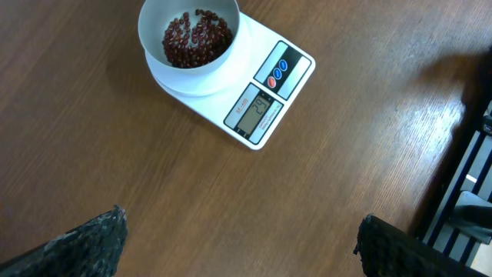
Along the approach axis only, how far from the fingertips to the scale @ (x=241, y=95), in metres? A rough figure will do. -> 0.26 m forward.
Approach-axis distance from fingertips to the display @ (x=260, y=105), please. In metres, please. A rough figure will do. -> About 0.25 m, forward only.
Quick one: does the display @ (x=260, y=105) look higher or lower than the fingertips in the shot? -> The display @ (x=260, y=105) is higher in the shot.
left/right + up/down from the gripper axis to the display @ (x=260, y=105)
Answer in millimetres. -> Move the gripper 18 mm to the right and 35 mm down.
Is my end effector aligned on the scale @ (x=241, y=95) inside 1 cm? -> No.
